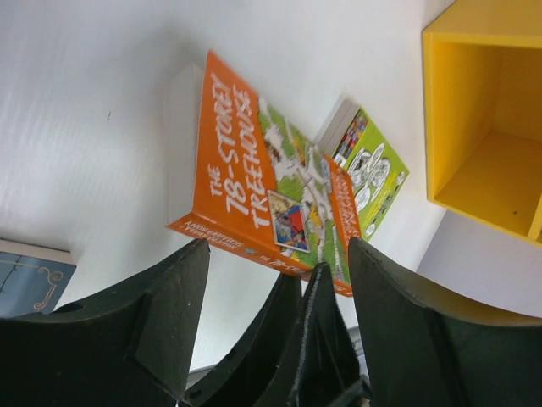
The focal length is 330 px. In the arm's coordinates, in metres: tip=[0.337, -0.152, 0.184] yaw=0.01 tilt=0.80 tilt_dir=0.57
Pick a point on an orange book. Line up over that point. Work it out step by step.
Orange book: pixel (268, 199)
Where the gripper would land: (232, 217)
Gap right in the picture ≈ 0.036 m
Gap up in the picture ≈ -0.006 m (measured in the arm's xy plane; from this camera angle, the point appears above the landing spot)
Picture right, in the arm's axes = (cos(yaw), sin(yaw)) = (cos(0.01), sin(0.01)) = (1.000, 0.010)
Picture up, in the arm's axes = (-sin(yaw), cos(yaw)) = (-0.010, 1.000)
Move = gap right × picture right + gap up × picture up = 0.036 × (1.000, 0.010) + (-0.006) × (-0.010, 1.000) = (0.036, -0.006) m
Goal = tip + move = (0.337, -0.152) + (0.036, -0.006) = (0.373, -0.158) m
Distance to move = √(0.036² + (-0.006)²) = 0.036 m
Lined up already (within 0.02 m)? 0.036 ≥ 0.02, so no
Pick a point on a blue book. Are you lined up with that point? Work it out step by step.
Blue book: pixel (36, 273)
Where the gripper would land: (232, 217)
Gap right in the picture ≈ -0.092 m
Gap up in the picture ≈ -0.061 m
Picture right, in the arm's axes = (cos(yaw), sin(yaw)) = (cos(0.01), sin(0.01)) = (1.000, 0.010)
Picture up, in the arm's axes = (-sin(yaw), cos(yaw)) = (-0.010, 1.000)
Move = gap right × picture right + gap up × picture up = -0.092 × (1.000, 0.010) + (-0.061) × (-0.010, 1.000) = (-0.091, -0.062) m
Goal = tip + move = (0.337, -0.152) + (-0.091, -0.062) = (0.246, -0.214) m
Distance to move = √((-0.091)² + (-0.062)²) = 0.110 m
Lined up (within 0.02 m)? 0.110 ≥ 0.02, so no
